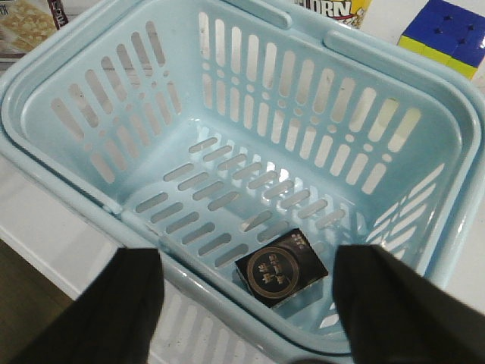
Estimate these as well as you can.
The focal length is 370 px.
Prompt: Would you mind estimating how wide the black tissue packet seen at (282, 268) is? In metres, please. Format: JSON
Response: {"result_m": 0.050}

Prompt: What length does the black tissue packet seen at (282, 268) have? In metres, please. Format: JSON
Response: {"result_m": 0.072}

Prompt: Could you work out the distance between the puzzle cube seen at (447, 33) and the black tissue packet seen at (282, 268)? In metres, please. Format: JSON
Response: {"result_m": 0.326}

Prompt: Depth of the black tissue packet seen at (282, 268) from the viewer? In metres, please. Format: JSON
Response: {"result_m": 0.355}

